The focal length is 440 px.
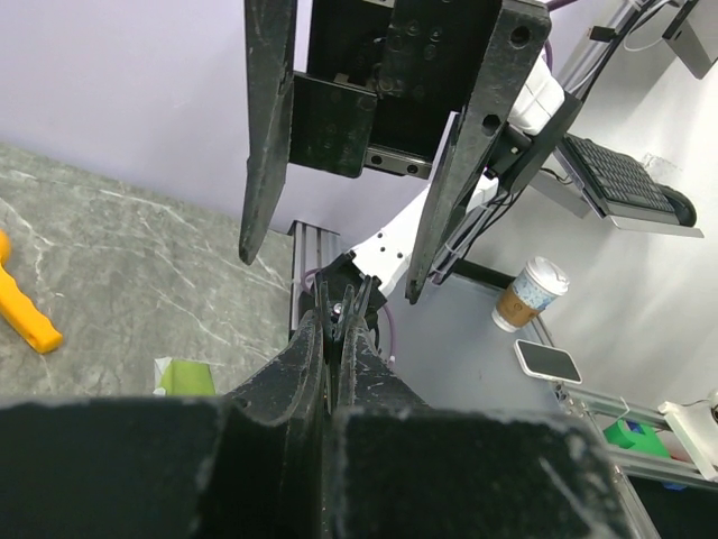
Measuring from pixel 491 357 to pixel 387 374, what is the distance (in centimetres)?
73.8

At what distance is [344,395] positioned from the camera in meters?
0.082

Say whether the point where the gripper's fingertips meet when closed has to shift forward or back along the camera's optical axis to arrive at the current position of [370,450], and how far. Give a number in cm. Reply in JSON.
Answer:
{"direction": "back", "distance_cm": 11.7}

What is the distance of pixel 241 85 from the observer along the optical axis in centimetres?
66.0

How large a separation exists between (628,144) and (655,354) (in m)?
0.677

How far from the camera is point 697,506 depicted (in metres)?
0.752

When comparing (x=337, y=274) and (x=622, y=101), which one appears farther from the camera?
(x=622, y=101)

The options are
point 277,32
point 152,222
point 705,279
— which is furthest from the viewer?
point 705,279

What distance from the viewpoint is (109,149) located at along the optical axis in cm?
70.2

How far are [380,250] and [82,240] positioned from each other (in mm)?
394

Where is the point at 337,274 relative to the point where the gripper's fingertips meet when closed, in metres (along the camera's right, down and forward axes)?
(-0.019, -0.015, 0.378)

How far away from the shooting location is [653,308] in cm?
108.1

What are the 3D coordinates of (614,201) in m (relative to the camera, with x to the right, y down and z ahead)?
(0.344, -0.095, 0.583)

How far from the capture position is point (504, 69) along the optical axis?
6.56 inches

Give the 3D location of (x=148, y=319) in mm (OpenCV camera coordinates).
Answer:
(-254, 57, 531)

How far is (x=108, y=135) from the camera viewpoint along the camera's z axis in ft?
2.252

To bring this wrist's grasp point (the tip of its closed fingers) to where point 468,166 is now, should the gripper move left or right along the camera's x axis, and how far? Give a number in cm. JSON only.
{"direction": "right", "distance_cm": 5.1}

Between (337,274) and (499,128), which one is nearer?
(499,128)

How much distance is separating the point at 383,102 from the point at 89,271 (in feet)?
1.600

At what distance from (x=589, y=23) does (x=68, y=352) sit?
0.821m

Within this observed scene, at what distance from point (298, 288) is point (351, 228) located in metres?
0.211

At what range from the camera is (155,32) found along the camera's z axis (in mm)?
603

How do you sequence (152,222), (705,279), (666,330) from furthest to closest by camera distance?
(666,330), (705,279), (152,222)

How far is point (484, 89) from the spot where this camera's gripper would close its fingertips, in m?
0.106

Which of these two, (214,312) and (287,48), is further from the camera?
(214,312)

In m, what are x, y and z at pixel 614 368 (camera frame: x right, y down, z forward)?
(0.719, 0.270, 1.220)

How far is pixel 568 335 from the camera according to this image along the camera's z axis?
1121mm
